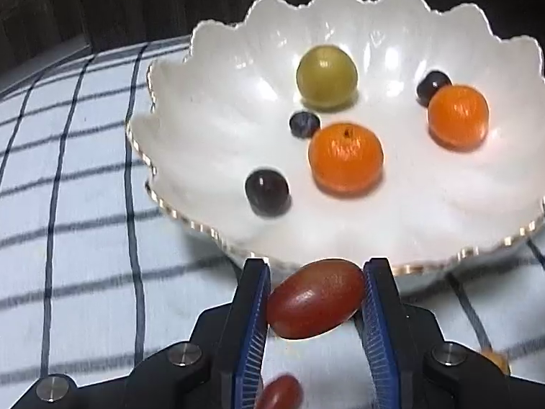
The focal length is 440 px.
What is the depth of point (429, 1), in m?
0.62
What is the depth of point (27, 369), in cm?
19.7
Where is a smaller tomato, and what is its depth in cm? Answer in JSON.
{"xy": [279, 401], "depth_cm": 18.4}
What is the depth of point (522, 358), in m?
0.20
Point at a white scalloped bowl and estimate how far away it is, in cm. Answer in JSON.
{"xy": [205, 58], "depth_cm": 33.4}
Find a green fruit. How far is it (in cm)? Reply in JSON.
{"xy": [326, 78], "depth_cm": 33.0}
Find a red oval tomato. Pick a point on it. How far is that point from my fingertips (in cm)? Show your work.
Where the fingertips would meet: pixel (312, 274), depth ≈ 13.1 cm
Red oval tomato: pixel (314, 298), depth ≈ 11.2 cm
Forward = object depth - fingertip depth = 11.2 - 13.1 = -1.9 cm
Right of the fingertips ≈ 0.1 cm
Down from the fingertips ≈ 0.2 cm
Total distance = √(forward² + right² + down²) = √((-1.9)² + 0.1² + 0.2²) = 1.9 cm
